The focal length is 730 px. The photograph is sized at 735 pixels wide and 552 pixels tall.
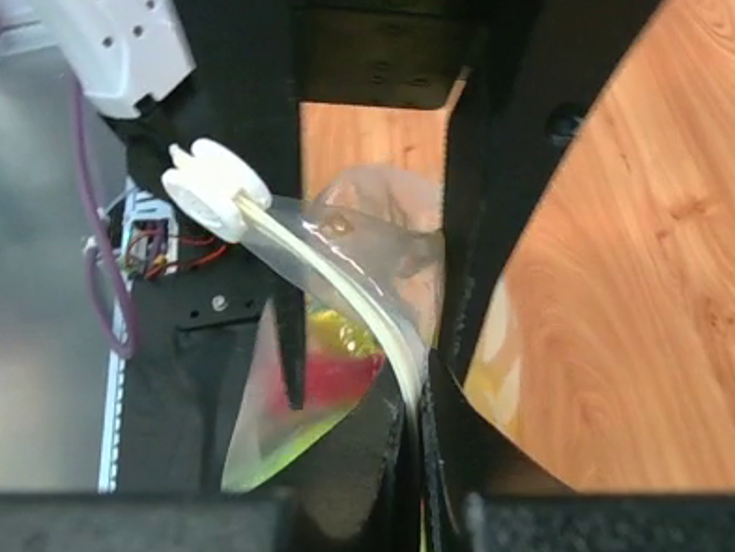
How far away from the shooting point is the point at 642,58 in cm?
59.1

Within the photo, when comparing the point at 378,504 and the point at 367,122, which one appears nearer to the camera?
the point at 378,504

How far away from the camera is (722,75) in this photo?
56.5cm

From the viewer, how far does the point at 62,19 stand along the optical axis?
1.309ft

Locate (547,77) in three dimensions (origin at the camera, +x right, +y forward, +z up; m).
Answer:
(0.031, 0.125, 0.035)

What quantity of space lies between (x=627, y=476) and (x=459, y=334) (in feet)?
1.002

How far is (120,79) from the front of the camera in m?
0.421

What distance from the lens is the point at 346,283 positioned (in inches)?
5.33

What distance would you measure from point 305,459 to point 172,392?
16.93 inches

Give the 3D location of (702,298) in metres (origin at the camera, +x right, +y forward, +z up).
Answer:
(0.224, 0.468, -0.015)

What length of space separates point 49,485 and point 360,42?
0.425m

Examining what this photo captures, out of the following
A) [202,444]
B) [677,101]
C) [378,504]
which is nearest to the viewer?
[378,504]

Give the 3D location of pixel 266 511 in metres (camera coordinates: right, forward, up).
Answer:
(-0.005, 0.036, -0.012)

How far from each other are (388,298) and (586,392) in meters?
0.347

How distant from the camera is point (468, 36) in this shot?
0.153m

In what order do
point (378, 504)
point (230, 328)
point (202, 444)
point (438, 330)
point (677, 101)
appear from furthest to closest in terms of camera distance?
point (677, 101) > point (230, 328) > point (202, 444) > point (438, 330) > point (378, 504)

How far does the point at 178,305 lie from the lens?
0.535m

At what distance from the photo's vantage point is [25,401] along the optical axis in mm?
520

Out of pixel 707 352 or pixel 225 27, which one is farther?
pixel 707 352

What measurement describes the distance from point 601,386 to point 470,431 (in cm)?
37.9

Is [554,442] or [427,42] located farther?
[554,442]

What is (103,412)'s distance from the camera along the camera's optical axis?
50.4cm

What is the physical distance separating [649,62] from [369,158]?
0.814 ft
